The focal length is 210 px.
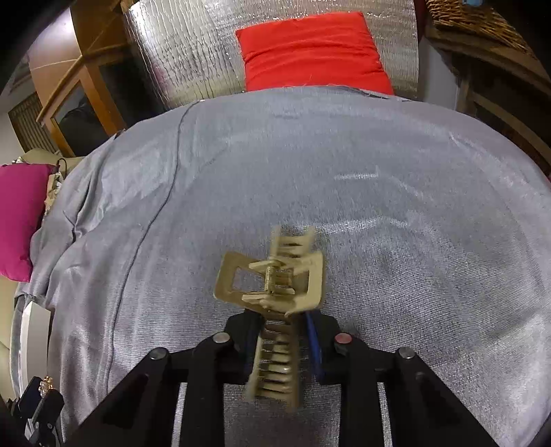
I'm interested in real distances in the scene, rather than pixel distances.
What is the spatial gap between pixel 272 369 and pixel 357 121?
0.335m

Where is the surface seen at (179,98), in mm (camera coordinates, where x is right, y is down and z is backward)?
(-390, -569, -623)

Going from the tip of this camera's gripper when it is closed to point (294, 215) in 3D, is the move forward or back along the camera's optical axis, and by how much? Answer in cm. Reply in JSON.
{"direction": "forward", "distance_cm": 5.3}

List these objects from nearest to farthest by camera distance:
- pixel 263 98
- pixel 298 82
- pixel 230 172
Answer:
pixel 230 172 → pixel 263 98 → pixel 298 82

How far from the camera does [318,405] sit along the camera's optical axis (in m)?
0.090

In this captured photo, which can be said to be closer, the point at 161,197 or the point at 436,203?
the point at 436,203

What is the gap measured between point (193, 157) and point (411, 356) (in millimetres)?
352

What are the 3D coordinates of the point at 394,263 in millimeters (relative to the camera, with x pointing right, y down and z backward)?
(79, 14, -129)

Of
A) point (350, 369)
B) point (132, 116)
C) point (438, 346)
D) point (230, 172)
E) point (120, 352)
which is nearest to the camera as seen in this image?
point (350, 369)

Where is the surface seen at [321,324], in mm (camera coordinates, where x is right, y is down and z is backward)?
(19, 37, -89)

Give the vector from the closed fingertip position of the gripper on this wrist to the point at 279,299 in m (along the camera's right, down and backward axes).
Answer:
(-0.001, -0.009, 0.029)

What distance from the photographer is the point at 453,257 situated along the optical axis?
11.8 centimetres

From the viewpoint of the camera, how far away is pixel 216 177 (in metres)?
0.258

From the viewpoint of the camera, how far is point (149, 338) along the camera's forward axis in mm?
140

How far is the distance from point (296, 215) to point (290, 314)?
98 mm

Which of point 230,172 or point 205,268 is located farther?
point 230,172

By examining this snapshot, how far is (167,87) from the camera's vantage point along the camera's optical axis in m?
0.575

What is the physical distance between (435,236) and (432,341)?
8.2cm

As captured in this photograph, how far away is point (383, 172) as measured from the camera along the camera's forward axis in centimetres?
19.1

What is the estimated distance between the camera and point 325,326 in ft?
0.289

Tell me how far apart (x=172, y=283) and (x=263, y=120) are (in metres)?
0.313

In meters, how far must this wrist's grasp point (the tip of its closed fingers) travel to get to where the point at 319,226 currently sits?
0.069

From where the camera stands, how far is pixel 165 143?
0.302 m

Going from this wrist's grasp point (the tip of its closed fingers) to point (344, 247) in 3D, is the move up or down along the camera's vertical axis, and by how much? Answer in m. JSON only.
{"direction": "up", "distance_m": 0.033}

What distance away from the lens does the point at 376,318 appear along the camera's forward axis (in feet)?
0.368

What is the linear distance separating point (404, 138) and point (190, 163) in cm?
31.6

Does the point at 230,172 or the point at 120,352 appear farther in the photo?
the point at 230,172
